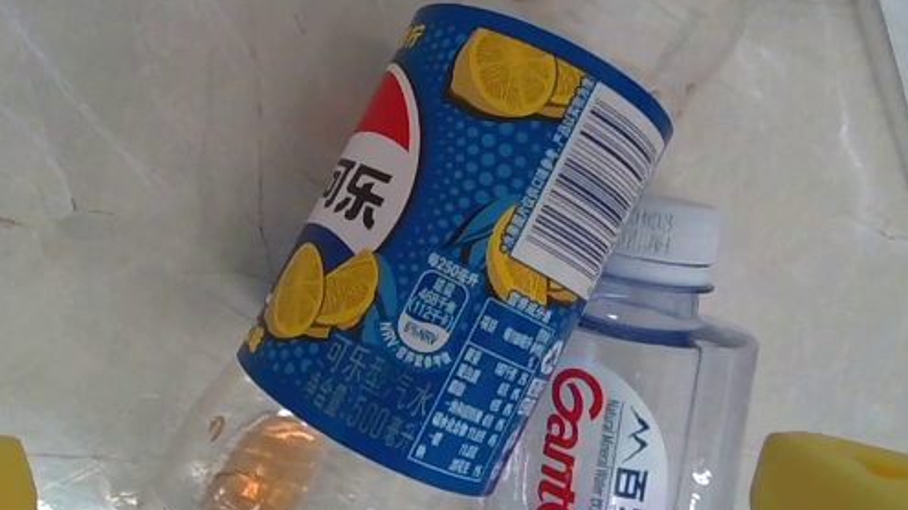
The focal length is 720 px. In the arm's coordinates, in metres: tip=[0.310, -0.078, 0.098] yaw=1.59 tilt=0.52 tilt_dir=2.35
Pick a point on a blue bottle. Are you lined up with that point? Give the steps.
Blue bottle: pixel (442, 290)
Spot straight below the gripper: (327, 400)
Error right in the picture ≈ 0.018 m
Error up in the picture ≈ 0.018 m
Picture right, in the arm's axes = (cos(yaw), sin(yaw)) = (cos(1.59), sin(1.59)) = (-0.019, 1.000)
Picture up, in the arm's axes = (-sin(yaw), cos(yaw)) = (-1.000, -0.019)
Move = error right × picture right + error up × picture up = 0.018 × (-0.019, 1.000) + 0.018 × (-1.000, -0.019) = (-0.018, 0.018) m
Target = tip + move = (0.310, -0.078) + (-0.018, 0.018) = (0.292, -0.060) m
Distance to move = √((-0.018)² + 0.018²) = 0.025 m
Lined up (within 0.02 m)? 0.025 ≥ 0.02, so no
